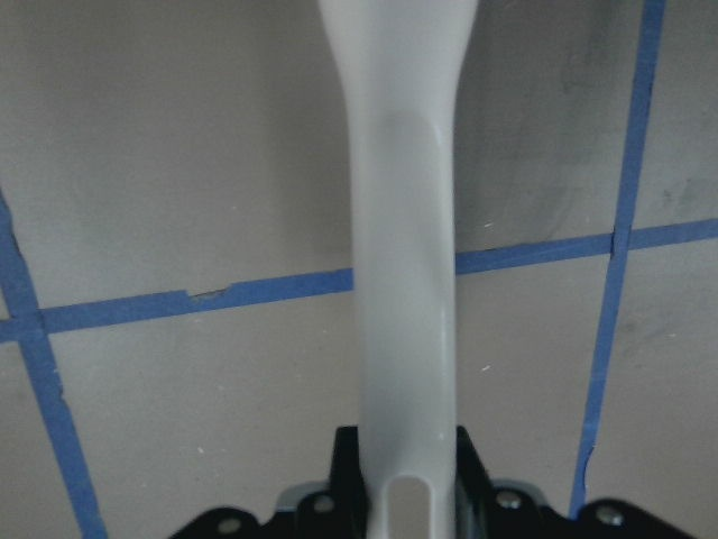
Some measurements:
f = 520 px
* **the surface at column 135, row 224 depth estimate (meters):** 0.180
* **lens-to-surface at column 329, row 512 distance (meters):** 0.110
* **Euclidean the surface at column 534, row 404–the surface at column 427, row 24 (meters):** 0.204
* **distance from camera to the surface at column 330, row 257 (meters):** 0.204
